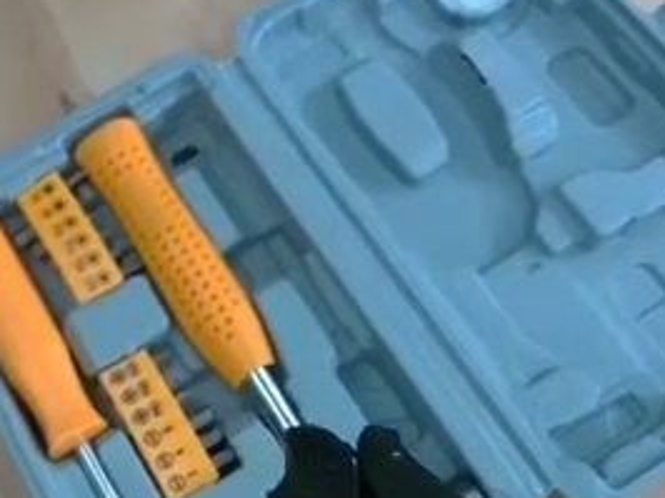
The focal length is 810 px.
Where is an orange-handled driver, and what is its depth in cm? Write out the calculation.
Pixel: (206, 296)
Edges: (166, 296), (220, 261)
Apparent size = sqrt((220 - 166)^2 + (296 - 261)^2) = 64 px
True size ≈ 2.1 cm
Depth = focal length * true size / apparent size = 810 * 2.1 / 64 = 26.6 cm
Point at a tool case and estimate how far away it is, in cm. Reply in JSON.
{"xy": [556, 276], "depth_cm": 25.8}
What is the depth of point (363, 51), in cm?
28.8
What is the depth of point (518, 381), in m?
0.239
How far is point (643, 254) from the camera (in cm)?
25.9
